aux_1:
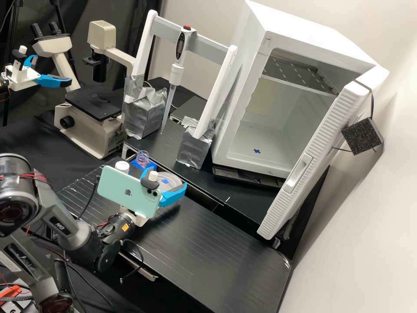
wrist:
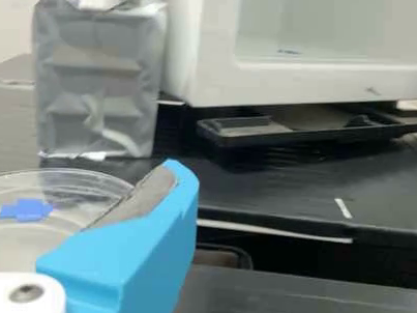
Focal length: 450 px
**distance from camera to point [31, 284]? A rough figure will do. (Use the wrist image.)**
7 centimeters

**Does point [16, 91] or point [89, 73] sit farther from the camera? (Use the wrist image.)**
Point [16, 91]

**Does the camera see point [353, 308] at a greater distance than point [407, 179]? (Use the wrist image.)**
No

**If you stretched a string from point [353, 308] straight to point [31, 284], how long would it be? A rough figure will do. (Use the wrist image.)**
17 centimeters

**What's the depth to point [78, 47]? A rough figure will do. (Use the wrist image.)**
31 centimeters

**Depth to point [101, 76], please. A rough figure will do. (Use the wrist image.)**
32 centimeters

